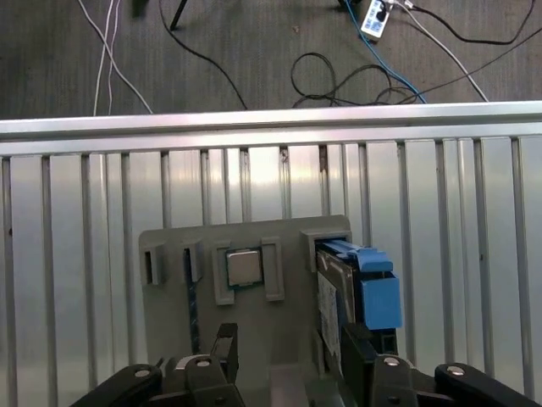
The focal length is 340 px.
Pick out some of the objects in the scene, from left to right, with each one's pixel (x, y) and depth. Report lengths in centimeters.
hard drive: [356, 284]; 18.1 cm
white power strip: [371, 26]; 118.2 cm

